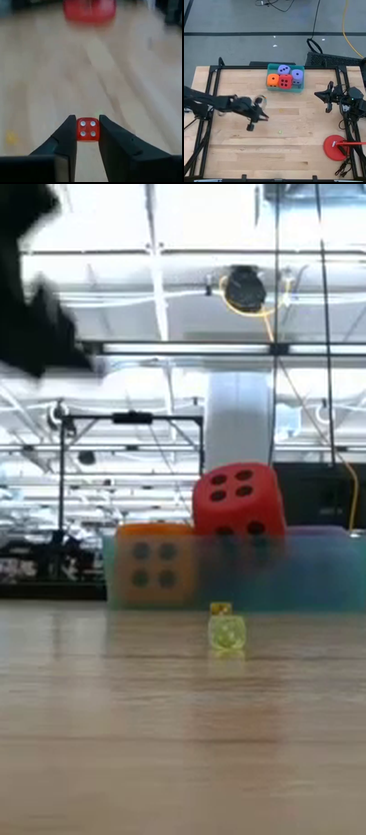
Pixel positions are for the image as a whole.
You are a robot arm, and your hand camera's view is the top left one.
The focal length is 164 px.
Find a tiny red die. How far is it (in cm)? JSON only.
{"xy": [87, 128], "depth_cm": 9.8}
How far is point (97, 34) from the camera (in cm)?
39.7
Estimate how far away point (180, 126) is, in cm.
24.4
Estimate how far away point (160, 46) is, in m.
0.35
